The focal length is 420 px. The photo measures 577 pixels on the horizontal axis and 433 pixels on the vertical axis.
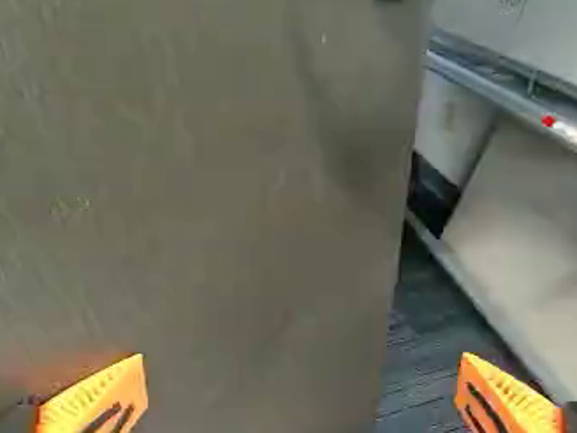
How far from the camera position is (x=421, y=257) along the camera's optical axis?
149.3 cm

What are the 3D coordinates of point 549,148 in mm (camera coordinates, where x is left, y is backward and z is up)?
(-636, -1042, 162)

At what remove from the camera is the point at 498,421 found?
5.46 inches

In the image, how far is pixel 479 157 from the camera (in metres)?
1.516

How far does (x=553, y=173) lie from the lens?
3.396ft

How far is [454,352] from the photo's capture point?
3.757 feet

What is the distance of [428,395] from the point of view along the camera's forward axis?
3.425 ft

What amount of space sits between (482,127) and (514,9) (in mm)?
628

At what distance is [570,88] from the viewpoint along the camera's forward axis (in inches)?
30.68

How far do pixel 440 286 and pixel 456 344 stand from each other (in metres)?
0.243

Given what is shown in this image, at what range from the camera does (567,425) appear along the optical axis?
120 mm

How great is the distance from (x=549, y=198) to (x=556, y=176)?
5.5 centimetres

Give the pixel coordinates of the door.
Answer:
[64,150]

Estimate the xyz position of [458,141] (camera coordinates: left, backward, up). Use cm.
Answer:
(-64.4, -163.6, 27.8)
